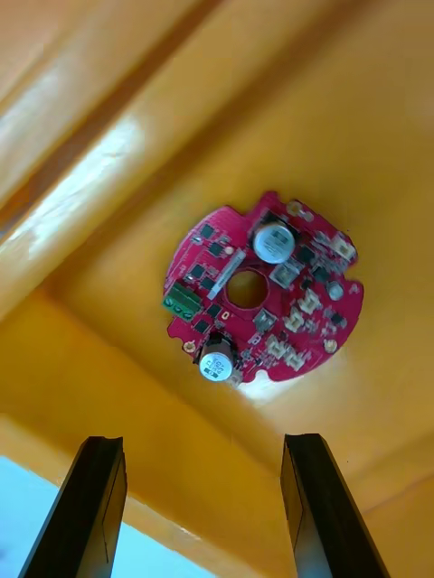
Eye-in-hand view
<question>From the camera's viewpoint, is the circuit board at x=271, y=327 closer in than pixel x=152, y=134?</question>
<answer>nope</answer>
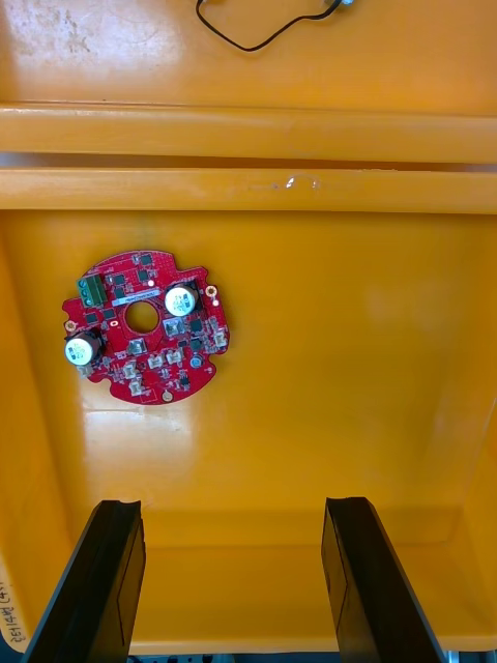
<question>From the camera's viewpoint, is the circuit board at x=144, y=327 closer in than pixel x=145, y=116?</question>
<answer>nope</answer>
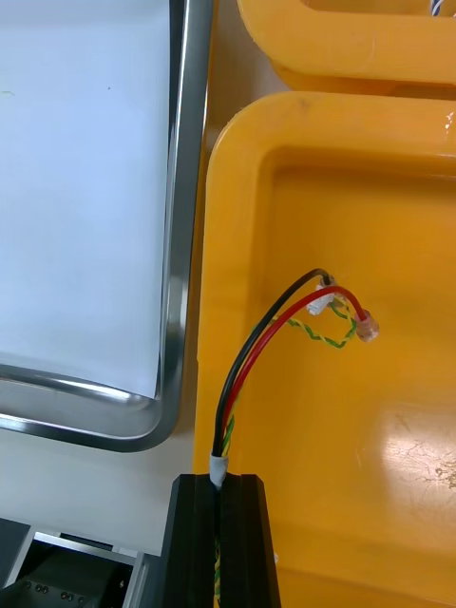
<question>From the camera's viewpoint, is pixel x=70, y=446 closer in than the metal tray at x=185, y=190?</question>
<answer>nope</answer>
